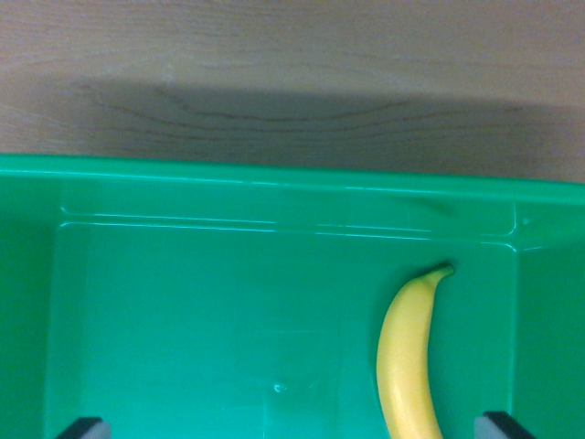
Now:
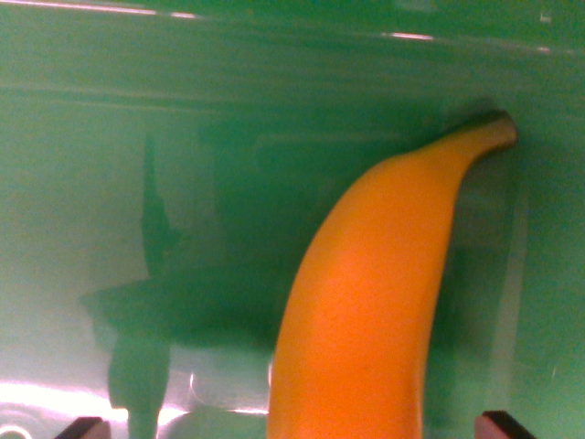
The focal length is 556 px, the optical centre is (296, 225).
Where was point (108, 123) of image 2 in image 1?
[318, 270]
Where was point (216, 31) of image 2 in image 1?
[353, 239]
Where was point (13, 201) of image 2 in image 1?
[286, 296]
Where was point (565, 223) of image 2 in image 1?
[477, 300]
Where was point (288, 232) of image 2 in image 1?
[379, 305]
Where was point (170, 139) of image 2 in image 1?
[338, 274]
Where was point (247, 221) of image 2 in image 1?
[364, 302]
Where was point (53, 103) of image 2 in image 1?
[300, 264]
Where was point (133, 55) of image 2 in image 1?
[327, 247]
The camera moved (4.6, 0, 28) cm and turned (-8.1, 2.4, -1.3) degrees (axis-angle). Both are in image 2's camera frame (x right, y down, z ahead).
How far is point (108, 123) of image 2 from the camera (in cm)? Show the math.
Same point in image 1: (318, 270)
Lens distortion: small
Without the rotation = (318, 270) rotated by (8.1, -2.4, 1.3) degrees = (295, 191)
Disparity in x = 295 - 108 = 187 px
Pixels from centre = 295 - 296 = -1 px
Depth = (focal length * move right - pixels from centre * move ahead) / disparity = (556 * 4.6 - (-1) * 28) / 187 = (2557.6 - (-28)) / 187 = 2585.6 / 187 = 13.8 cm
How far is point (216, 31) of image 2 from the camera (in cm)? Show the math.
Same point in image 1: (353, 239)
Lens distortion: small
Without the rotation = (353, 239) rotated by (8.1, -2.4, 1.3) degrees = (330, 161)
Disparity in y = 161 - 31 = 130 px
Pixels from centre = 161 - 225 = -64 px
Depth = (focal length * move down - pixels from centre * move ahead) / disparity = (556 * 0 - (-64) * 28) / 130 = (0 - (-1792)) / 130 = 1792 / 130 = 13.8 cm
